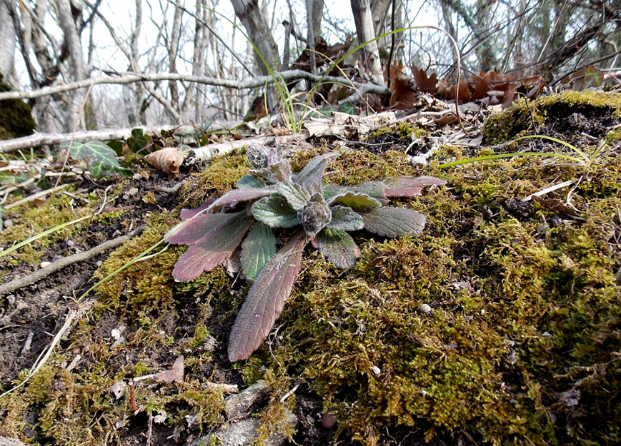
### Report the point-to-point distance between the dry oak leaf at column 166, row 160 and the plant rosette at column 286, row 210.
about 5.0 inches

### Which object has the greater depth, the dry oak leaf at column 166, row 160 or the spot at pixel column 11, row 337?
the dry oak leaf at column 166, row 160

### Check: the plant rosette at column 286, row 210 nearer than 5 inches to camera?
no

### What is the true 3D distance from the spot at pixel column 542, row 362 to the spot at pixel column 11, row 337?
about 8.3 inches

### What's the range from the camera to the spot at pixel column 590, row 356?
about 4.6 inches

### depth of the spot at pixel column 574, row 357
about 4.7 inches

